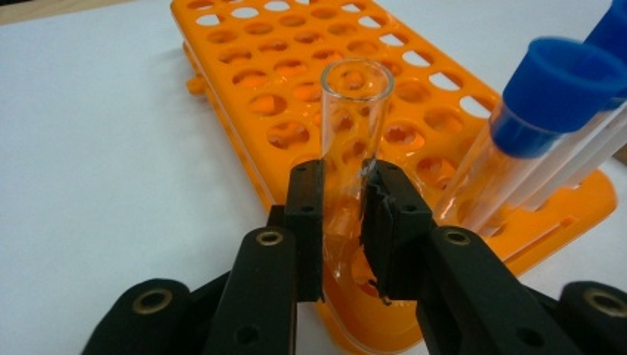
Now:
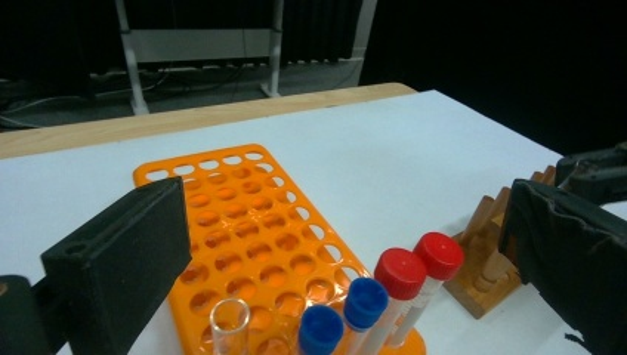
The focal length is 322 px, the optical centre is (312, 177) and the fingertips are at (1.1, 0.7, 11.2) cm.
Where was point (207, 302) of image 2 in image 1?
[296, 136]
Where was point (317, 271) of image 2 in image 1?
[435, 99]
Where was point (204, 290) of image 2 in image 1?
[288, 121]
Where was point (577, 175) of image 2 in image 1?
out of view
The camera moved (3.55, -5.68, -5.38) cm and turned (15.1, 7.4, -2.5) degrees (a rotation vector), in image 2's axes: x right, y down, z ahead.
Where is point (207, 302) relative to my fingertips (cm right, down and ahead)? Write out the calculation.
In image 1: (296, 136)
Lens distortion: small
Corrected for the turn = (296, 136) rotated by (-15.1, -7.4, 2.5) degrees = (254, 220)
Disparity in y = 220 - 302 = -82 px
Pixels from centre = 220 - 177 = 43 px
Depth = (focal length × move down - pixels from centre × move ahead) / disparity = (322 × (-5.68) - 43 × (-5.38)) / (-82) = (-1828.96 - (-231.34)) / (-82) = -1597.62 / (-82) = 19.5 cm
Right of the camera = (x - centre x) × depth / focal length = (207 - 312) × 19.5 / 322 = -6.4 cm
Down from the camera = (y - centre y) × depth / focal length = (302 - 177) × 19.5 / 322 = 7.6 cm
From the fingertips = (right, down, depth) - fingertips = (-6.4, 7.6, 19.5) - (1.1, 0.7, 11.2) = (-7.5, 6.9, 8.3) cm
Would closing now pinch that exact spot? no
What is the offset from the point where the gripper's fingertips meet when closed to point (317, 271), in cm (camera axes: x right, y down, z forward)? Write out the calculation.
In image 1: (435, 99)
Lens distortion: small
Corrected for the turn = (435, 99) rotated by (-15.1, -7.4, 2.5) degrees = (388, 191)
Disparity in y = 191 - 271 = -80 px
Pixels from centre = 191 - 177 = 14 px
Depth = (focal length × move down - pixels from centre × move ahead) / disparity = (322 × (-5.68) - 14 × (-5.38)) / (-80) = (-1828.96 - (-75.32)) / (-80) = -1753.64 / (-80) = 21.9 cm
Right of the camera = (x - centre x) × depth / focal length = (317 - 312) × 21.9 / 322 = 0.3 cm
Down from the camera = (y - centre y) × depth / focal length = (271 - 177) × 21.9 / 322 = 6.4 cm
From the fingertips = (right, down, depth) - fingertips = (0.3, 6.4, 21.9) - (1.1, 0.7, 11.2) = (-0.8, 5.7, 10.7) cm
Would closing now pinch that exact spot? no
